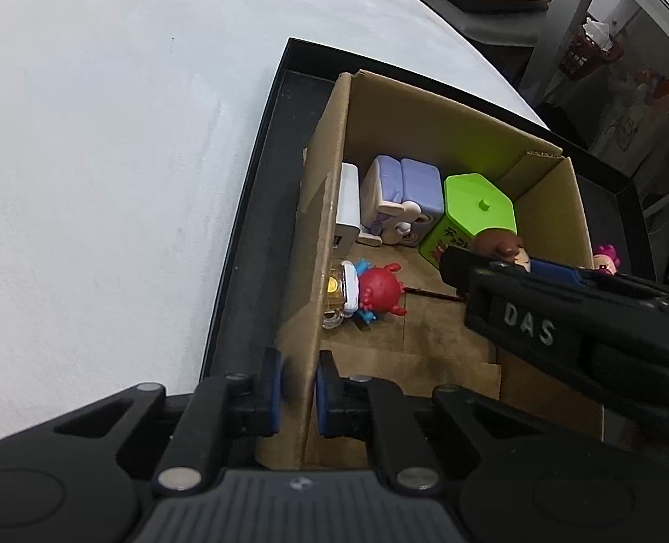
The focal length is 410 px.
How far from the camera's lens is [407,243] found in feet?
0.845

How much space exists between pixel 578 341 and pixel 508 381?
157mm

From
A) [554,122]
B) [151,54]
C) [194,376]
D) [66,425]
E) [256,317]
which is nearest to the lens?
[66,425]

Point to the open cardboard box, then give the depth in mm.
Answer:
(414, 134), 225 mm

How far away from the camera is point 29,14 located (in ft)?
0.853

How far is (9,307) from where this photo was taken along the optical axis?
0.177 meters

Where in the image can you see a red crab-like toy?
(378,290)

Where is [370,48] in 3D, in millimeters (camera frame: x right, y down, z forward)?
(39, -216, 353)

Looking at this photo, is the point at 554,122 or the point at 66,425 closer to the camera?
the point at 66,425

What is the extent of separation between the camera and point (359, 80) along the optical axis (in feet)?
0.634

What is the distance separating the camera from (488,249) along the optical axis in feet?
0.565

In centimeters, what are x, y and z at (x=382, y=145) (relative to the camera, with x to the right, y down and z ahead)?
(2.9, -7.5, 23.4)

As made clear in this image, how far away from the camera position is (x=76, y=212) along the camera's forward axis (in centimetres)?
21.1

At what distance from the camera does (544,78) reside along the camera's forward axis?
0.564 metres

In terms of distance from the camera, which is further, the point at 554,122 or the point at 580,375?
the point at 554,122

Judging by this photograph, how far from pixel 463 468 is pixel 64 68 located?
14.48 inches

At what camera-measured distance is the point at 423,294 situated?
255mm

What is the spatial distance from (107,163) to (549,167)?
0.287 meters

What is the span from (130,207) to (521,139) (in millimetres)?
241
